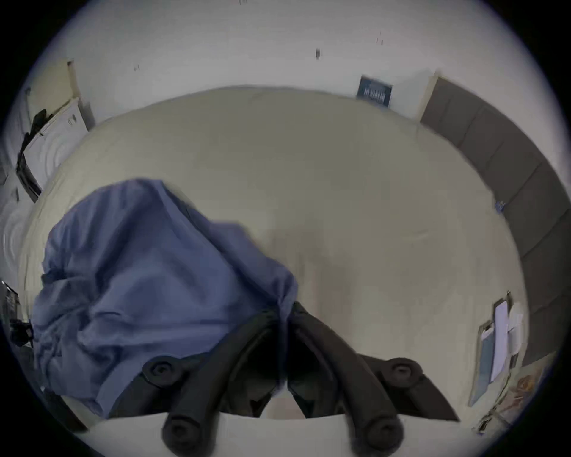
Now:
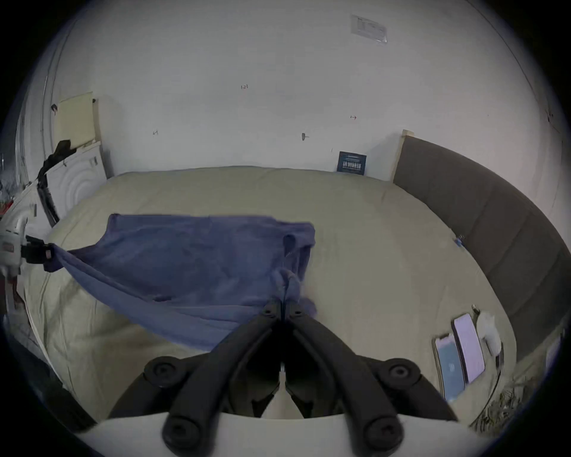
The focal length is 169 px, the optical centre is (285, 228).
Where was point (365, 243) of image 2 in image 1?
[415, 179]
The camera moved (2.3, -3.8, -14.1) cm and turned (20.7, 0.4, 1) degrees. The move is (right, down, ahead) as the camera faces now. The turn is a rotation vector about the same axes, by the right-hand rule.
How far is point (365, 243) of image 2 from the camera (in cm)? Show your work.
Same point in image 1: (415, 179)
Lens distortion: too large to triangulate
Estimated depth ≈ 38.8 cm
